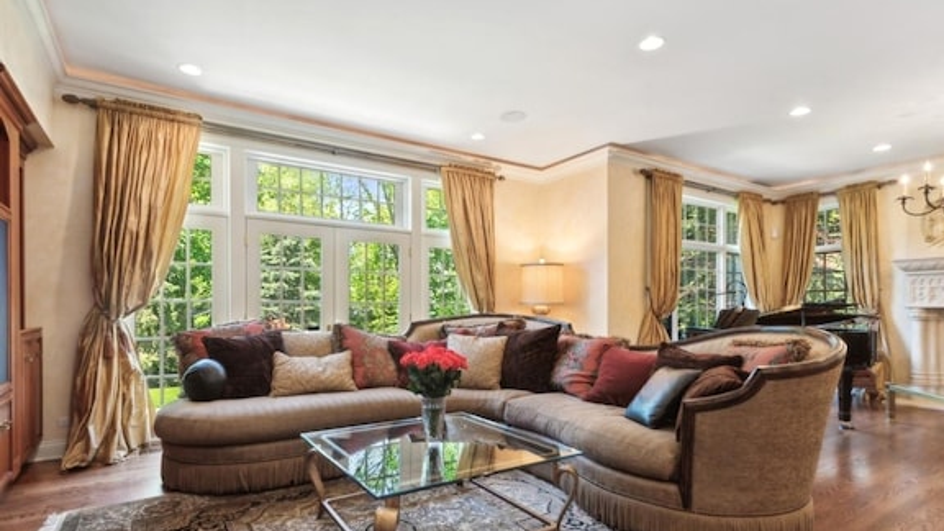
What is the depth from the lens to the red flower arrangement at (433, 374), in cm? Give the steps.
Opposite edges: (399, 364), (466, 364)
Physical span across the line of sight ≈ 31.5 cm
Span in the image = 466 - 399 = 67 px
Focal length ≈ 520 px
Distance from the camera = focal length × physical span / span in the image = 520 × 31.5 / 67 = 244.5 cm
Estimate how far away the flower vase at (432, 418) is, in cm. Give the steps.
Opposite edges: (433, 396), (433, 442)
Physical span across the line of sight ≈ 21.8 cm
Span in the image = 442 - 396 = 46 px
Distance from the camera = focal length × physical span / span in the image = 520 × 21.8 / 46 = 246.4 cm
